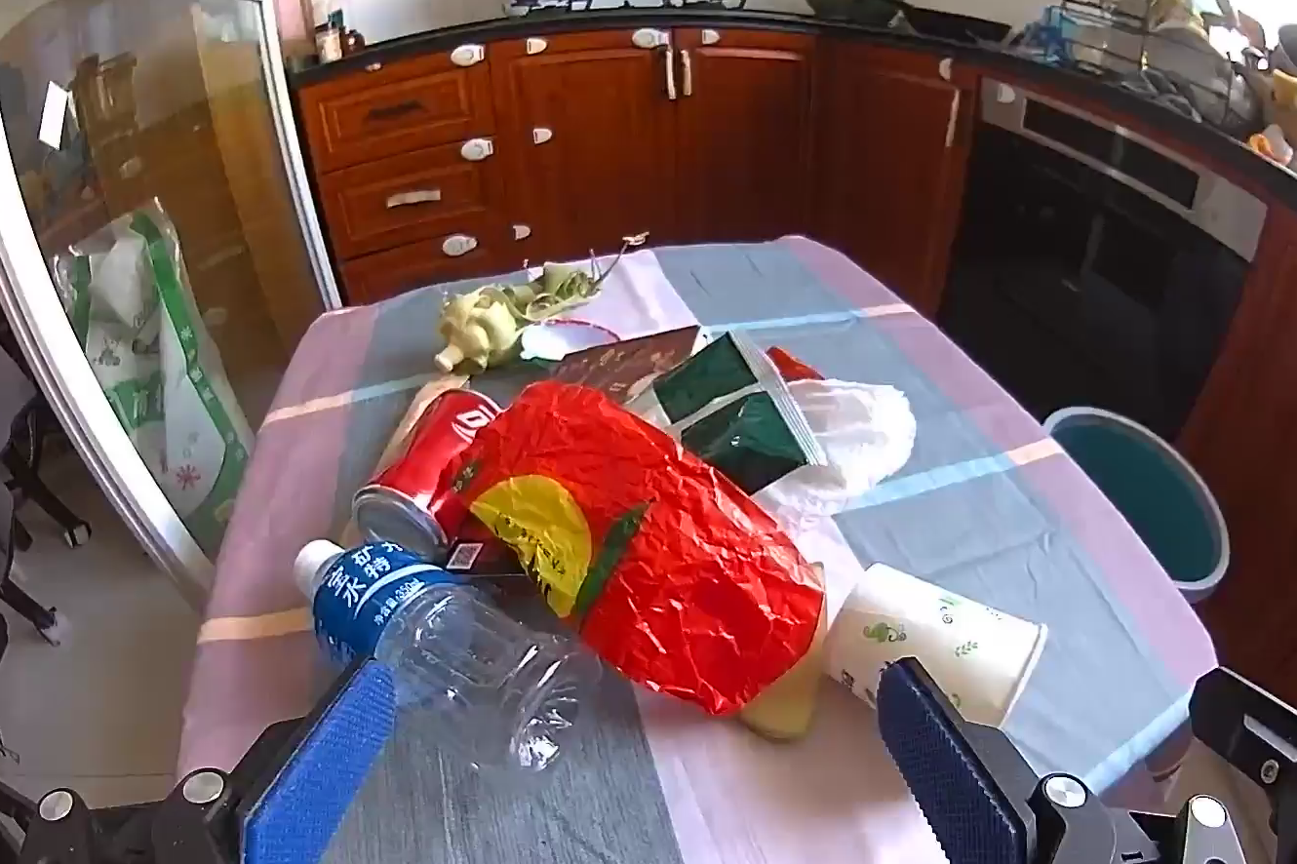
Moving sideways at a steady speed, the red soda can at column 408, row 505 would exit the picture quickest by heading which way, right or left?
Left
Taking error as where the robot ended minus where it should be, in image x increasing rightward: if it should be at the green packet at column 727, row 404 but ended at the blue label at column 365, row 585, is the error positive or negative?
Negative
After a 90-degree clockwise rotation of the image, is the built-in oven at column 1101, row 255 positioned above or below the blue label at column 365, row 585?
Below
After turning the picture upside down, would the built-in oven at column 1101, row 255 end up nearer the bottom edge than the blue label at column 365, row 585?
Yes
